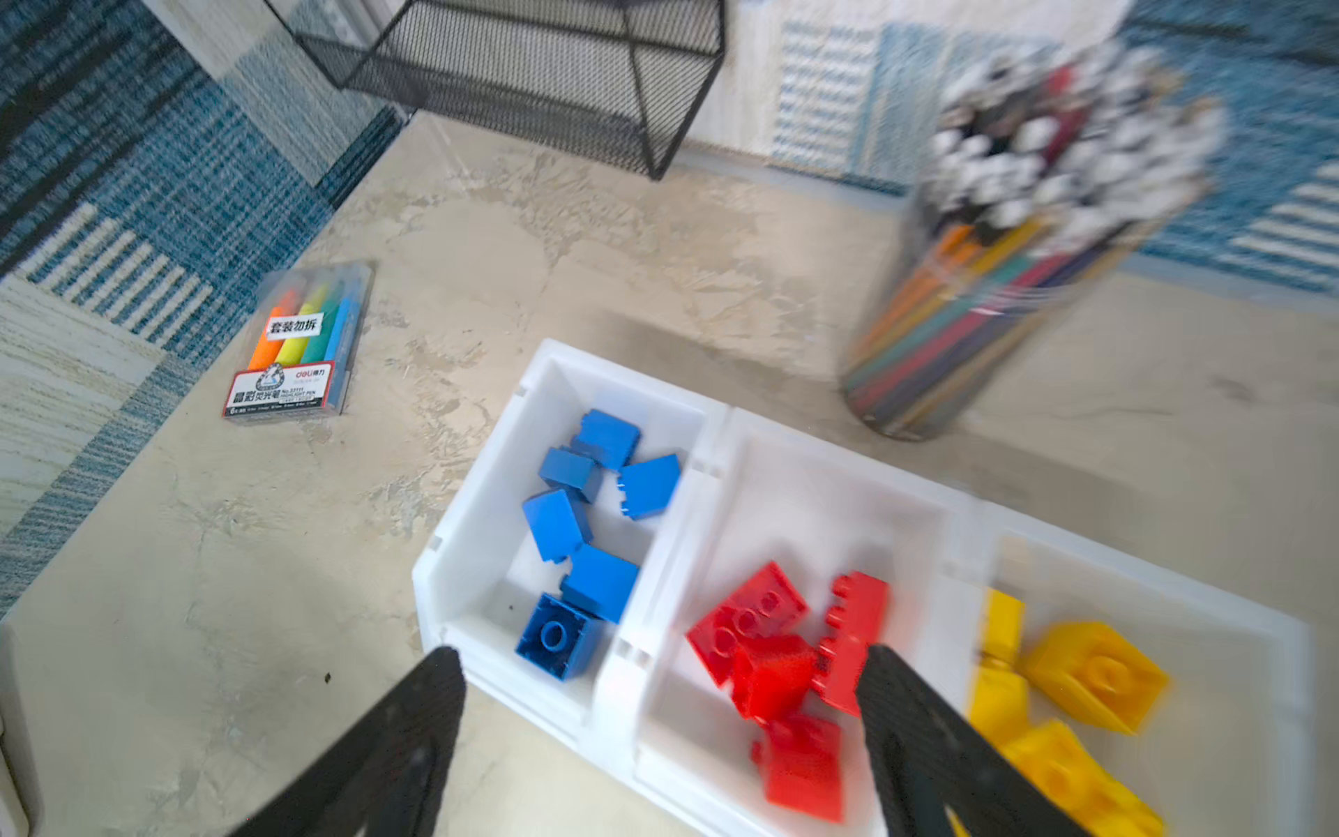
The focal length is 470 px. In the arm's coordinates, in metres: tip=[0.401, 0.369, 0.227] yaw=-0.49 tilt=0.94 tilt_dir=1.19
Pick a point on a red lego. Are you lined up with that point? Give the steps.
Red lego: pixel (764, 605)
Where the gripper would land, going straight down: (704, 672)
Offset right in the image ≈ 0.035 m
Offset up in the image ≈ 0.031 m
Image right, in the arm's axes = (cos(yaw), sin(yaw)) = (cos(-0.49), sin(-0.49)) = (0.882, -0.471)
Image up, in the arm's axes = (-sin(yaw), cos(yaw)) = (0.471, 0.882)
Move = offset right * image right + offset up * image up = 0.035 * (0.882, -0.471) + 0.031 * (0.471, 0.882) = (0.045, 0.011) m
Goal = tip + move = (0.401, 0.369) + (0.045, 0.011) = (0.446, 0.380) m
Distance to move = sqrt(0.045^2 + 0.011^2) = 0.046 m
Lined up (within 0.02 m)? 0.046 >= 0.02, so no
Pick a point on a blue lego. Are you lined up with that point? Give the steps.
Blue lego: pixel (560, 637)
Where the gripper would land, going straight down: (704, 672)
Offset right in the image ≈ -0.081 m
Offset up in the image ≈ 0.017 m
Image right, in the arm's axes = (cos(yaw), sin(yaw)) = (cos(-0.49), sin(-0.49)) = (0.882, -0.471)
Image up, in the arm's axes = (-sin(yaw), cos(yaw)) = (0.471, 0.882)
Move = offset right * image right + offset up * image up = -0.081 * (0.882, -0.471) + 0.017 * (0.471, 0.882) = (-0.063, 0.053) m
Goal = tip + move = (0.401, 0.369) + (-0.063, 0.053) = (0.338, 0.422) m
Distance to move = sqrt((-0.063)^2 + 0.053^2) = 0.082 m
Lined up (within 0.02 m)? 0.082 >= 0.02, so no
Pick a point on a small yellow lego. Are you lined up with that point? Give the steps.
Small yellow lego: pixel (1085, 667)
Where the gripper would land, going straight down: (704, 672)
Offset right in the image ≈ 0.179 m
Offset up in the image ≈ 0.002 m
Image right, in the arm's axes = (cos(yaw), sin(yaw)) = (cos(-0.49), sin(-0.49)) = (0.882, -0.471)
Image up, in the arm's axes = (-sin(yaw), cos(yaw)) = (0.471, 0.882)
Move = offset right * image right + offset up * image up = 0.179 * (0.882, -0.471) + 0.002 * (0.471, 0.882) = (0.159, -0.083) m
Goal = tip + move = (0.401, 0.369) + (0.159, -0.083) = (0.560, 0.286) m
Distance to move = sqrt(0.159^2 + (-0.083)^2) = 0.179 m
Lined up (within 0.02 m)? 0.179 >= 0.02, so no
